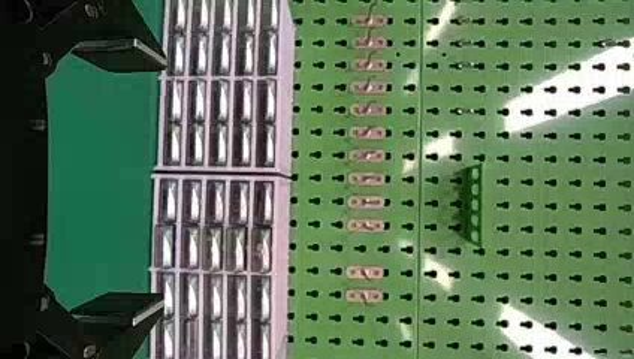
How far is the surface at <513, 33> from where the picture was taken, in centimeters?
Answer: The depth is 69.2 centimeters.
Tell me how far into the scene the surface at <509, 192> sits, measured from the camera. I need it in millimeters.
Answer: Estimated at 679 millimeters.
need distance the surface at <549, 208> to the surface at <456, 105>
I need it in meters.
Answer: I'd say 0.295 meters.
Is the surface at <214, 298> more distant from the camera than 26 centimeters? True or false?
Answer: True
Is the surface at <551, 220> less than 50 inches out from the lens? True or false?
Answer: True
